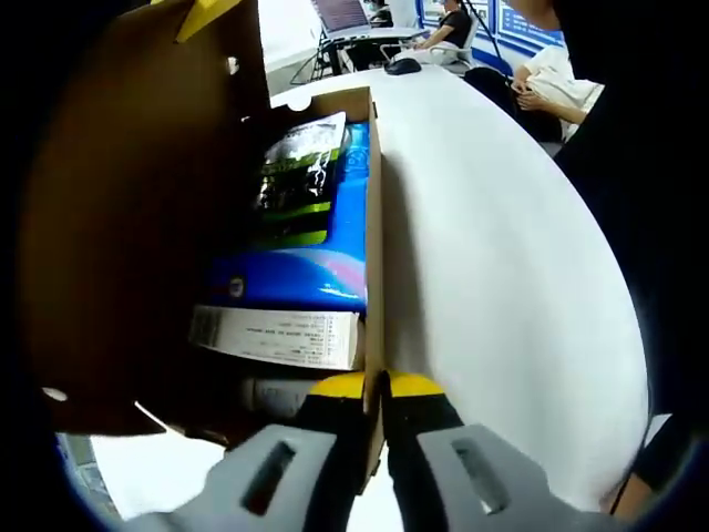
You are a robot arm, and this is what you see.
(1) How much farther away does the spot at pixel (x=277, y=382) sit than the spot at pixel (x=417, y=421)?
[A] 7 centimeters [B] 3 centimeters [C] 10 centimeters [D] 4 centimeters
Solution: A
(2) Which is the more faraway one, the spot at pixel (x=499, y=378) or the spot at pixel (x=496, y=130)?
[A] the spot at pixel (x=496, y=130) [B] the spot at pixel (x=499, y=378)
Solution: A
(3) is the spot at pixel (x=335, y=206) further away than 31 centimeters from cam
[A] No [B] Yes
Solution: A
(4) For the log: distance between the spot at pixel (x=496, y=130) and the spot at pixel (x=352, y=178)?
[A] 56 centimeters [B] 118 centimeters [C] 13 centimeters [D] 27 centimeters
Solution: D
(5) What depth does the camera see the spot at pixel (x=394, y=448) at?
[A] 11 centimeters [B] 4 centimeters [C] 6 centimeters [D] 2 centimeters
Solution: C
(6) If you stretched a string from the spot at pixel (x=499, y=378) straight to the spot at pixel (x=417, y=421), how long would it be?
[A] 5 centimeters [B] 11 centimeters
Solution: B
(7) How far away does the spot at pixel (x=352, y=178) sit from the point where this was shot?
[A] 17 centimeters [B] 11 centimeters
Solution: A
